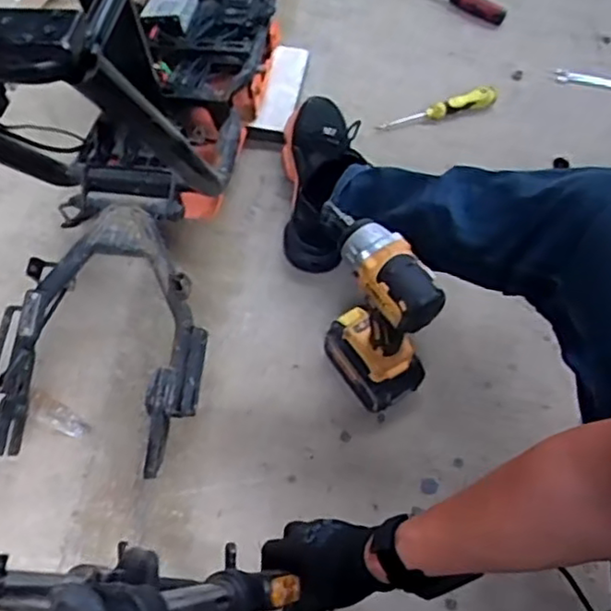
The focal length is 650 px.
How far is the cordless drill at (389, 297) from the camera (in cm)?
76.4
